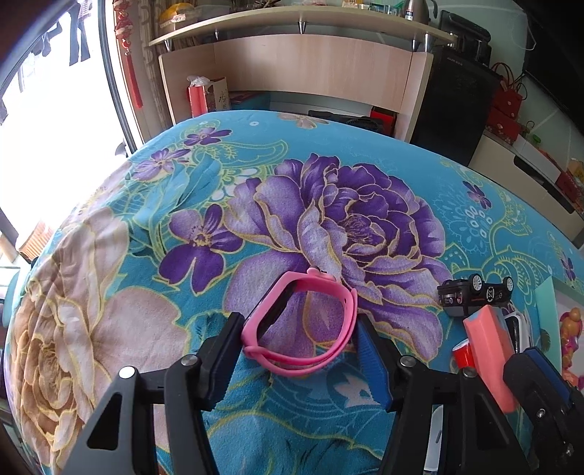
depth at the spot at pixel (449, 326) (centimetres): 12.6
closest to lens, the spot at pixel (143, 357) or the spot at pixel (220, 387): spot at pixel (220, 387)
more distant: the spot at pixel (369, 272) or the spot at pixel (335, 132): spot at pixel (335, 132)
